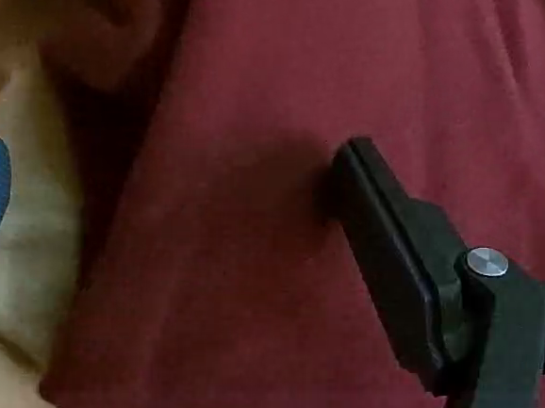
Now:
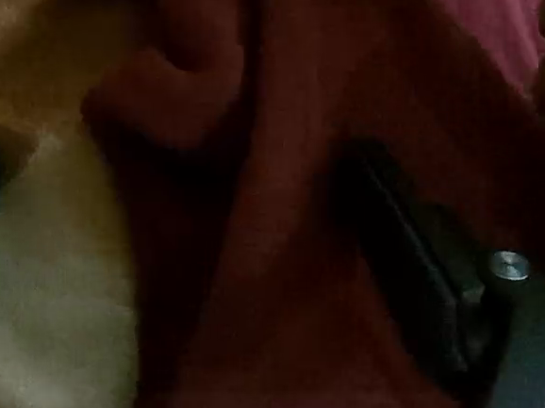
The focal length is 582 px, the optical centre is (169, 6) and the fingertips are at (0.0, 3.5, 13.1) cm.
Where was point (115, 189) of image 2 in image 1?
[66, 124]
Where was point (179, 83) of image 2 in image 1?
[110, 36]
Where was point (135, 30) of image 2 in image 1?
out of view
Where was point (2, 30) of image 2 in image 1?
out of view
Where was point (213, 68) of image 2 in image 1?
[135, 23]
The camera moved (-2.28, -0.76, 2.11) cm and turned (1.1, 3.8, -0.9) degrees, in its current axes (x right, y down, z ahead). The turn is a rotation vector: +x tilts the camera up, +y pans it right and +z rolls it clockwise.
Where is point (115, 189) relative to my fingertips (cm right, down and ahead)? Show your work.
Same point in image 1: (66, 124)
Lens distortion: small
Corrected for the turn = (66, 124) rotated by (-1.1, -3.8, 0.9) degrees = (23, 135)
Disparity in x = 23 − 115 = -92 px
Pixels from centre = 23 − 169 = -146 px
Depth = (focal length × move right − pixels from centre × move ahead) ÷ disparity = (582 × (-2.28) − (-146) × 2.11) ÷ (-92) = (-1326.96 − (-308.06)) ÷ (-92) = -1018.9 ÷ (-92) = 11.1 cm
Right of the camera = (x − centre x) × depth ÷ focal length = (115 − 169) × 11.1 ÷ 582 = -1.0 cm
Down from the camera = (y − centre y) × depth ÷ focal length = (189 − 6) × 11.1 ÷ 582 = 3.5 cm
Offset = (right, down, depth) − fingertips = (-1.0, 3.5, 11.1) − (0.0, 3.5, 13.1) = (-1.0, 0.0, -2.0) cm
Would closing now pinch that exact spot? yes
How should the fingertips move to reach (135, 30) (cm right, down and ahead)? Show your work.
Same point in image 1: out of view, so can't triangulate
Depth ≈ 13.5 cm
Right of the camera = (x − centre x) × depth ÷ focal length = (135 − 169) × 13.5 ÷ 582 = -0.8 cm
Down from the camera = (y − centre y) × depth ÷ focal length = (30 − 6) × 13.5 ÷ 582 = 0.6 cm
Offset = (right, down, depth) − fingertips = (-0.8, 0.6, 13.5) − (0.0, 3.5, 13.1) = (-0.8, -2.9, 0.4) cm
Would closing now pinch that exact spot? no
